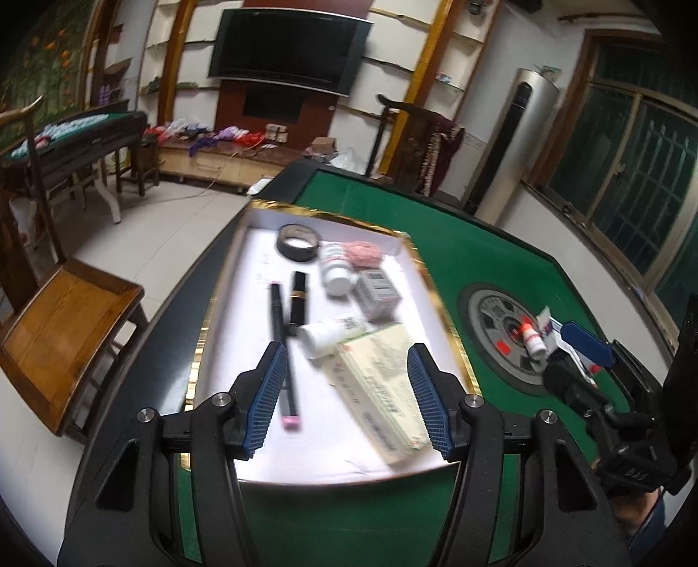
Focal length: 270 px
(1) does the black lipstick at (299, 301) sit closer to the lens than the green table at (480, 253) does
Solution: Yes
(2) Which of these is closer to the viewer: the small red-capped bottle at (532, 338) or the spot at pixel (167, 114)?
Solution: The small red-capped bottle at (532, 338)
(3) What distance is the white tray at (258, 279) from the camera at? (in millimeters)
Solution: 282 millimeters
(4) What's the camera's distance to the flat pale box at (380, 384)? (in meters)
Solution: 0.185 meters
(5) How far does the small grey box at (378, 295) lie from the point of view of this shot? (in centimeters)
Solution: 27.6 centimeters
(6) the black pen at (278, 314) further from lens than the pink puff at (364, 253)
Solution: No
